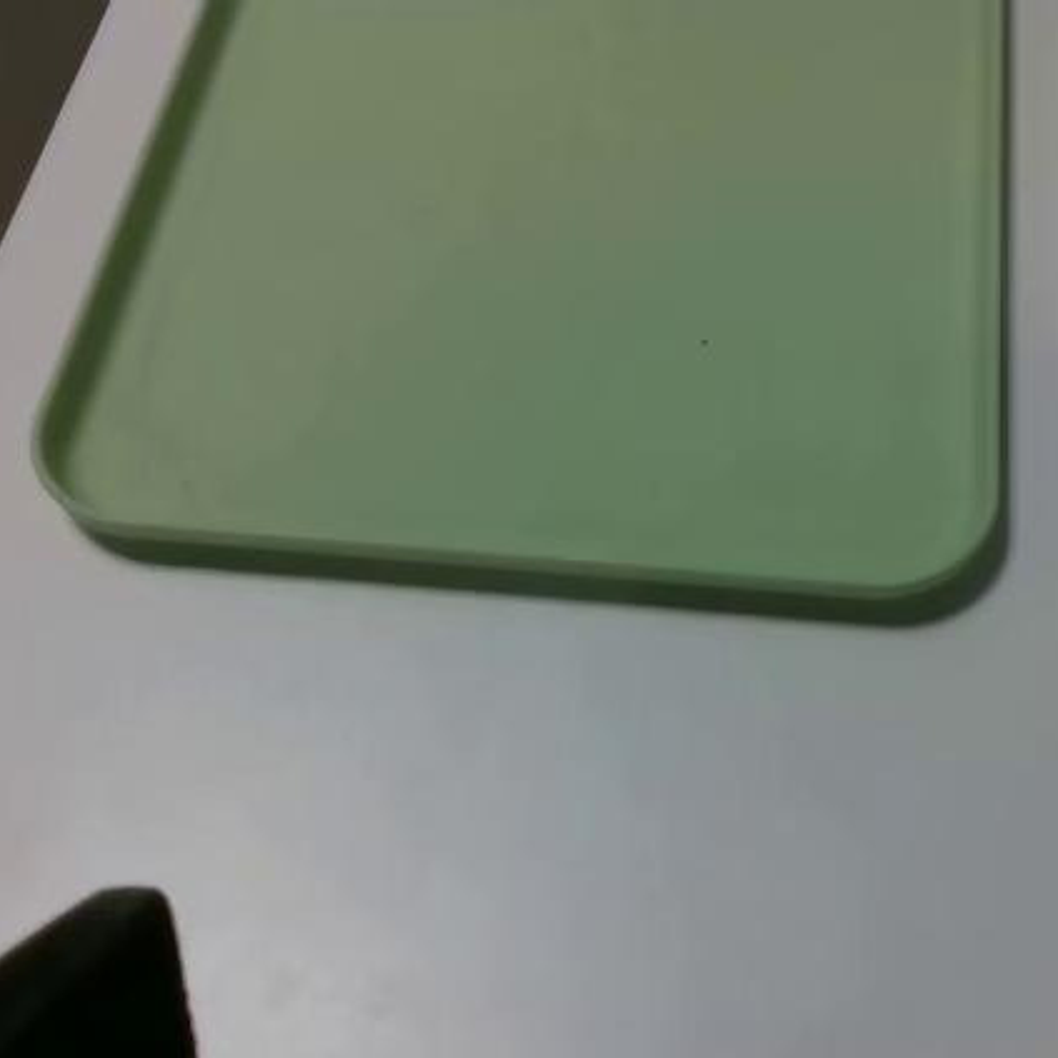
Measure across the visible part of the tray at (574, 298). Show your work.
Actual size ≈ 26.5 cm
Edge pixels: (83, 310), (1001, 310)
Size in the image = 1001 - 83 = 918 px
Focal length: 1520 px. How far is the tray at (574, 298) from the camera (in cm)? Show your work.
Depth = focal length · actual size / size in the image = 1520 · 26.5 / 918 = 43.9 cm
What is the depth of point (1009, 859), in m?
0.36
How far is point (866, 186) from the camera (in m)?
0.47
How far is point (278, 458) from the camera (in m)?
0.42
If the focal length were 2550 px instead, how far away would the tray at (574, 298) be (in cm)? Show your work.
Depth = focal length · actual size / size in the image = 2550 · 26.5 / 918 = 73.6 cm
